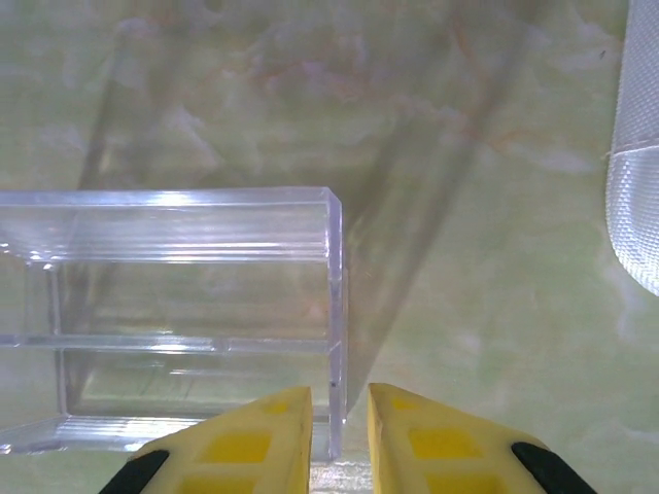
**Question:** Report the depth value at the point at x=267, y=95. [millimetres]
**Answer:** 135

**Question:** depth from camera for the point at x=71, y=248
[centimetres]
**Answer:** 14.2

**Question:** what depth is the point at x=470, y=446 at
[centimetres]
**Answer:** 6.8

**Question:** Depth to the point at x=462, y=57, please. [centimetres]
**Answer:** 13.1

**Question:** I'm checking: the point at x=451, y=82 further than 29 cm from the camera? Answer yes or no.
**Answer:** no

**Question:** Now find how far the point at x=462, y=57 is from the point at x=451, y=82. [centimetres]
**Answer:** 0.9

